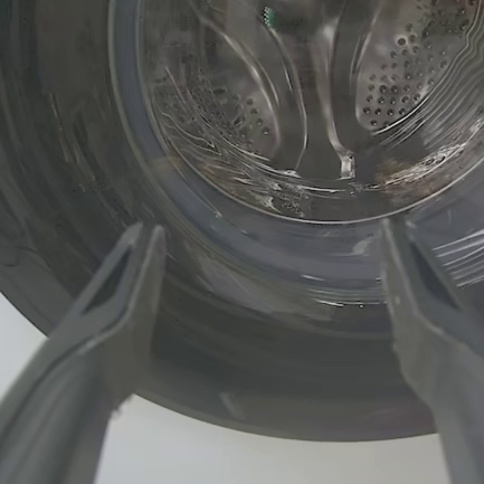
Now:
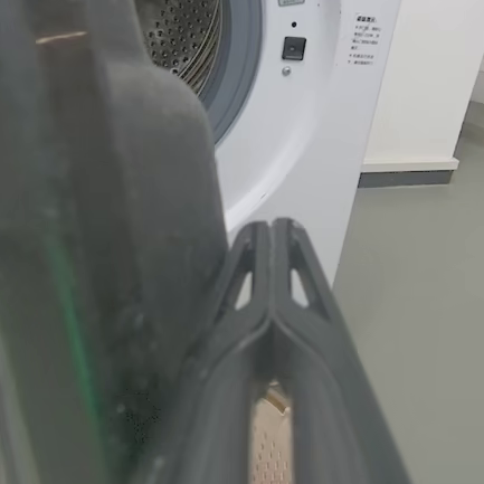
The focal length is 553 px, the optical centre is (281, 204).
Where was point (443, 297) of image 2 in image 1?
out of view
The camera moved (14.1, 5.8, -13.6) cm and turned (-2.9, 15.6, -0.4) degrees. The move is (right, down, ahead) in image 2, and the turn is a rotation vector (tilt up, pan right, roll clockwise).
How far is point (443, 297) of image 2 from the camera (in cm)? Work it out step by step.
In image 1: out of view, so can't triangulate
Depth by eye ≈ 100.0 cm
